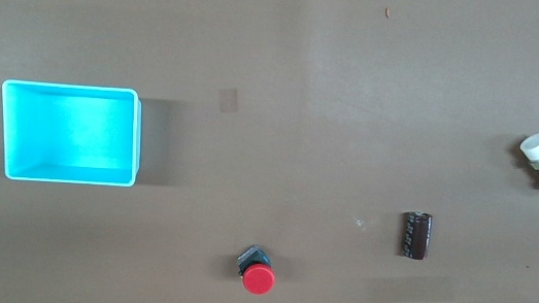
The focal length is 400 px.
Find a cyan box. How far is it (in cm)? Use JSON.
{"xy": [134, 133], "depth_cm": 46.0}
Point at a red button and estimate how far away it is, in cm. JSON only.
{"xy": [259, 277], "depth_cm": 48.5}
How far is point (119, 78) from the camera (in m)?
0.502
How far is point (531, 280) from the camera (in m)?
0.593
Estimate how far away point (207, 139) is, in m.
0.524
